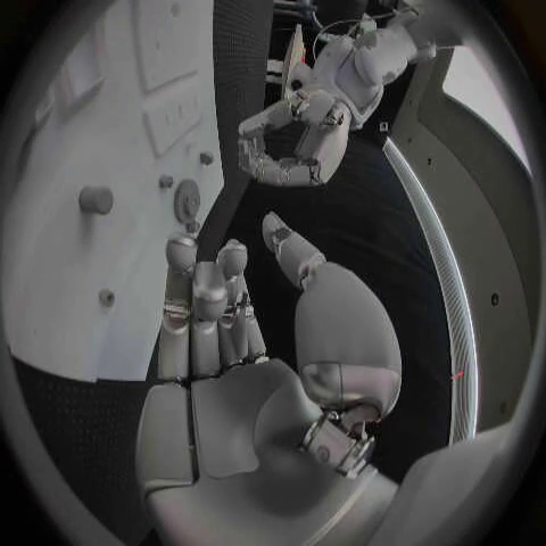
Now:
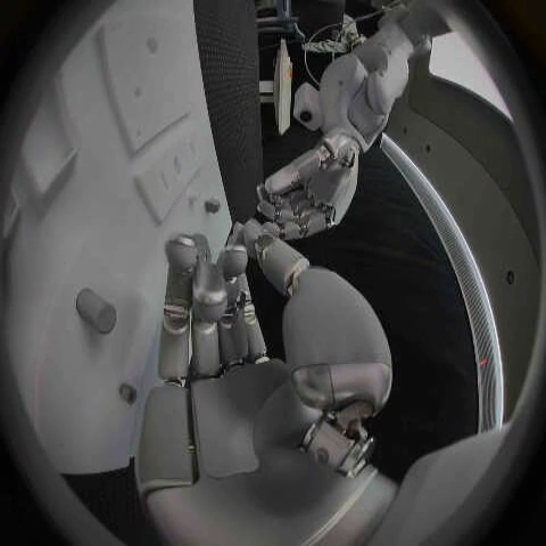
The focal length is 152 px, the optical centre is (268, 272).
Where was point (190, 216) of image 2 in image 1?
[185, 161]
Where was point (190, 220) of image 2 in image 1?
[185, 164]
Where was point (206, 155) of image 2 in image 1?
[207, 111]
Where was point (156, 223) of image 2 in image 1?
[155, 156]
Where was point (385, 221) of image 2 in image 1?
[377, 219]
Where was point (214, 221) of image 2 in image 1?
[206, 172]
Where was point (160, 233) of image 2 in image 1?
[158, 165]
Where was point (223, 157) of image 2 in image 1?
[223, 118]
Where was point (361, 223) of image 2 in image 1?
[353, 215]
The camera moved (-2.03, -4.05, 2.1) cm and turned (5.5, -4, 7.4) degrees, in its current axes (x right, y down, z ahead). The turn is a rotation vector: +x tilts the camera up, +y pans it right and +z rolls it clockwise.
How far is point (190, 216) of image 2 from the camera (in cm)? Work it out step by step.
In image 1: (185, 161)
Lens distortion: too large to triangulate
Estimated depth ≈ 19.9 cm
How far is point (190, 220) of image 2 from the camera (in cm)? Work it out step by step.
In image 1: (185, 164)
Lens distortion: too large to triangulate
Estimated depth ≈ 20.1 cm
